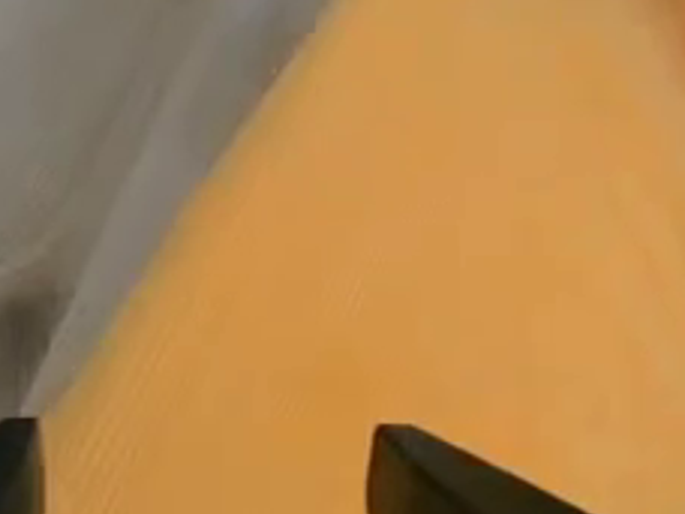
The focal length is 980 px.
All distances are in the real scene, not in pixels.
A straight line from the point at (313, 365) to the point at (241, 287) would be 2.4cm long.
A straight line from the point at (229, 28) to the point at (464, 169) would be 7.7cm long.
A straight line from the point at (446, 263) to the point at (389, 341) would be 3.4cm long.
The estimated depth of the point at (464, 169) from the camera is 27.9cm.
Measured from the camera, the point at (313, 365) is 21.7cm away.
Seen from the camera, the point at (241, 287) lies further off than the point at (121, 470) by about 3.7cm.
